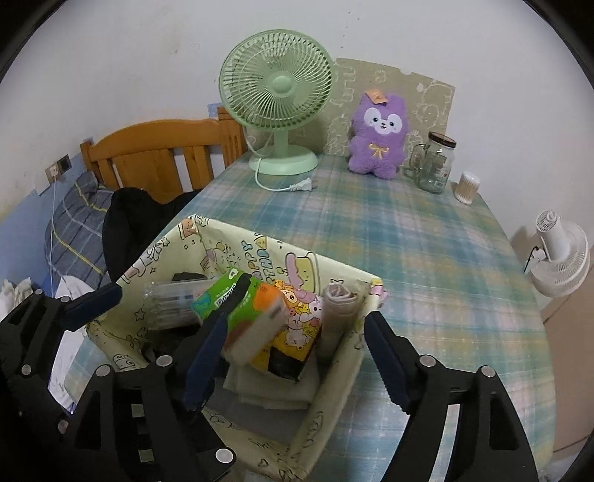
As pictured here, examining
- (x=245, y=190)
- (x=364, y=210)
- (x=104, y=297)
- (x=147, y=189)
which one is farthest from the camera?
(x=147, y=189)

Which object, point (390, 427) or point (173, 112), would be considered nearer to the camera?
point (390, 427)

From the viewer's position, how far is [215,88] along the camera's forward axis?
0.505m

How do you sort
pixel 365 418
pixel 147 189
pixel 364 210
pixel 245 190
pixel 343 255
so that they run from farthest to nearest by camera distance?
pixel 147 189 > pixel 245 190 > pixel 364 210 > pixel 343 255 > pixel 365 418

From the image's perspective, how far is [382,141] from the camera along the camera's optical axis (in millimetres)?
445

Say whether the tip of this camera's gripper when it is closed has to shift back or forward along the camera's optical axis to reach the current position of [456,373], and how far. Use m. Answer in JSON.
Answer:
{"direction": "back", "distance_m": 0.068}

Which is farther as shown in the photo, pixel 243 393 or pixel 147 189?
pixel 147 189

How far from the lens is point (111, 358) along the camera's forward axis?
10.6cm

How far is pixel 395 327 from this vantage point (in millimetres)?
239

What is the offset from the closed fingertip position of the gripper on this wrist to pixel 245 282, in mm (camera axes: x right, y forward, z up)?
(-39, 39, 16)

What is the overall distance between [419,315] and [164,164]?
0.888 metres

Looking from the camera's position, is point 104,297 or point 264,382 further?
point 264,382

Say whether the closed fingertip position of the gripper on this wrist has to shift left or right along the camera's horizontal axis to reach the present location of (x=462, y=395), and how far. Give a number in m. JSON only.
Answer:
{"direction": "right", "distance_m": 0.059}

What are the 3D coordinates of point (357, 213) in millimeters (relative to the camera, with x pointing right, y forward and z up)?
(112, 395, 77)

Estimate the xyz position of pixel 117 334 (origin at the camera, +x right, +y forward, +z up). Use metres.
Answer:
(-0.161, 0.152, -0.071)

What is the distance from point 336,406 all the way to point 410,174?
0.596m

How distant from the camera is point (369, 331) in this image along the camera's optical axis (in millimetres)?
102

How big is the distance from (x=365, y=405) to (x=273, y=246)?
6.91 inches

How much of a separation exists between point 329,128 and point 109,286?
0.606 m

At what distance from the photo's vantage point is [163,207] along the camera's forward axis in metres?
0.788

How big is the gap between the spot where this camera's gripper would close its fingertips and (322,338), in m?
0.051

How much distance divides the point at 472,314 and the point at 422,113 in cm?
50.2

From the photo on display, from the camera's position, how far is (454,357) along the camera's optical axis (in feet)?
0.669

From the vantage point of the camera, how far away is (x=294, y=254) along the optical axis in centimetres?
18.6

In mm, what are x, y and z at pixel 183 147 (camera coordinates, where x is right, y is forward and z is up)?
(-375, 641, 363)

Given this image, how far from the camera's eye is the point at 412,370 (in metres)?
0.067

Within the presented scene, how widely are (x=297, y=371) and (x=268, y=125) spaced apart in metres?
0.420
